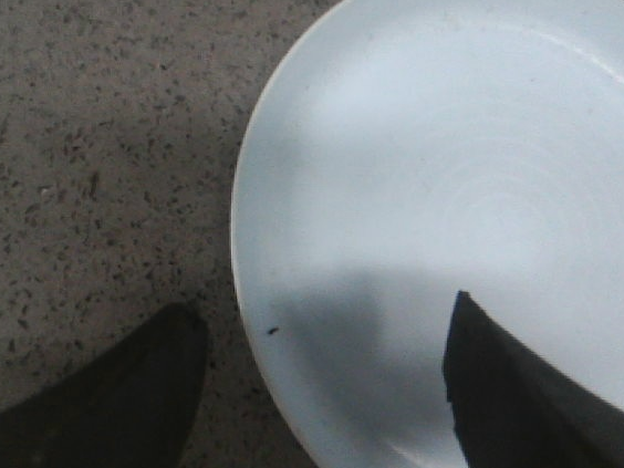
1. Camera-to-spot at (619,133) range in mm? A rough figure will do. Format: JSON
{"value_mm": 200}
2. Let me know how far beyond the spot at (55,260) the spot at (291,11) sits along the viewing direction. In mm, please. A rough figure will do. Format: JSON
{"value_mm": 29}
3. Work out how far the spot at (418,338) is from the spot at (291,11). In mm, please. A rough figure will do. Format: JSON
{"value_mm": 121}
4. Let me know the depth of the spot at (418,338). In mm, please. A rough figure will do. Format: JSON
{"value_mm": 175}
